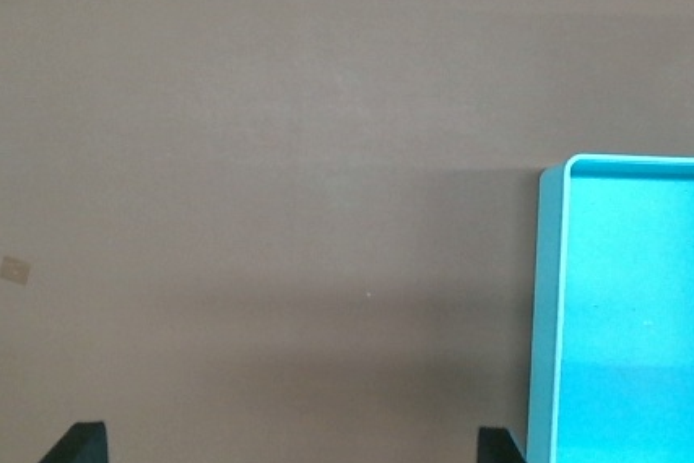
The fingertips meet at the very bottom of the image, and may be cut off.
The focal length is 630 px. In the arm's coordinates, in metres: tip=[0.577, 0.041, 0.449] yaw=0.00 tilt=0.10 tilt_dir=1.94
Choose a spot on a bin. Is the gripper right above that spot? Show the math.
Bin: at (548, 311)
Spot straight below the gripper: (342, 265)
Offset right in the picture ≈ 0.184 m
Offset up in the picture ≈ -0.037 m
Picture right, in the arm's axes = (cos(yaw), sin(yaw)) = (cos(0.00), sin(0.00)) = (1.000, 0.000)
Picture up, in the arm's axes = (-sin(yaw), cos(yaw)) = (0.000, 1.000)
Move = offset right · picture right + offset up · picture up = 0.184 · (1.000, 0.000) + (-0.037) · (0.000, 1.000) = (0.184, -0.037) m
Goal = tip + move = (0.577, 0.041) + (0.184, -0.037) = (0.761, 0.004) m
Length of the move = √(0.184² + (-0.037)²) = 0.188 m
Lined up (within 0.02 m)? 0.188 ≥ 0.02, so no
